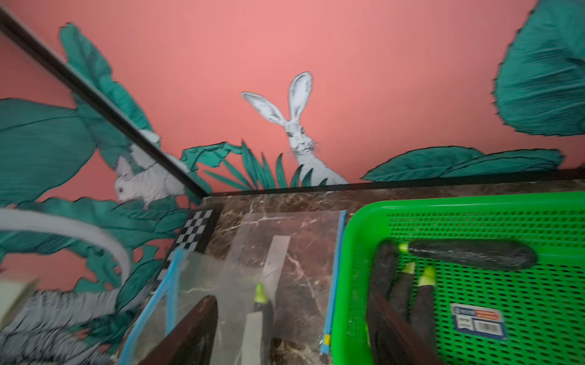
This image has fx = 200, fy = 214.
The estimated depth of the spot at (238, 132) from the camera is 54.7 cm.
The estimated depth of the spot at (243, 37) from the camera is 36.5 cm.
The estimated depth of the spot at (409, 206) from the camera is 33.0 cm.
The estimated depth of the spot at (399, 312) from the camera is 30.8 cm.
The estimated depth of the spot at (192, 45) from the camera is 40.6 cm.
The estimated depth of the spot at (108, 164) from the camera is 62.0 cm.
